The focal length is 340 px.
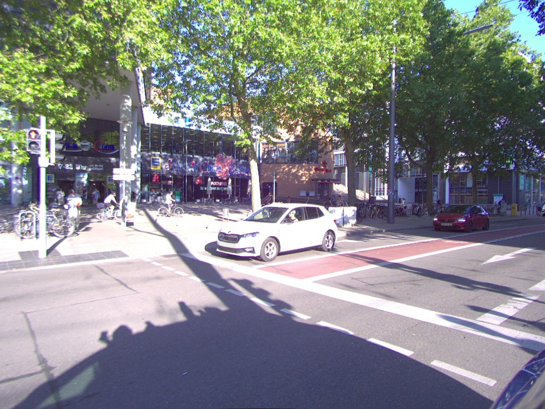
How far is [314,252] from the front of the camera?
33.1 feet

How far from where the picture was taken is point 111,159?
3370cm

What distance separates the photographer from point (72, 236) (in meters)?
11.9

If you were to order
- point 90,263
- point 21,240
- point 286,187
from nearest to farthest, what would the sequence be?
point 90,263
point 21,240
point 286,187

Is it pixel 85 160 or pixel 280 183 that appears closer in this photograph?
pixel 85 160

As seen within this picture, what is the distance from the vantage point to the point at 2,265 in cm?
766

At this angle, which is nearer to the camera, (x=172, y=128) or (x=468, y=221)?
(x=468, y=221)

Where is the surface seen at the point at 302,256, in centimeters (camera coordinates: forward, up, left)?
(945, -137, -84)

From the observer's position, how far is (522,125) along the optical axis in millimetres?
28057

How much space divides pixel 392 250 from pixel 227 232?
512 cm

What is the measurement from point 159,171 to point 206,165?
6.74 metres

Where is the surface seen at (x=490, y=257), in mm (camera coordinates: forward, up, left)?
(9117, -1341, -5713)

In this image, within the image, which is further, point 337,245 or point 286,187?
point 286,187

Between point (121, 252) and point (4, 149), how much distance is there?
4.90 m

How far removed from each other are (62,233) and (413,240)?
1346cm

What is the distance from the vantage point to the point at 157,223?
1870cm

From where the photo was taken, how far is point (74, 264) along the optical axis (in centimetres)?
802

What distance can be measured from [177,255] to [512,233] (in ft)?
49.3

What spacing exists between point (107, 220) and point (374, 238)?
609 inches

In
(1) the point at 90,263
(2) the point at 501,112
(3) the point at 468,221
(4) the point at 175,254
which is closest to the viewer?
(1) the point at 90,263

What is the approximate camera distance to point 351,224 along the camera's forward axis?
60.5 ft

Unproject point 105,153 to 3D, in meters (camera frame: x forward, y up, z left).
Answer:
(37.86, 5.60, 19.11)

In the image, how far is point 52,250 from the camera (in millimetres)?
9232
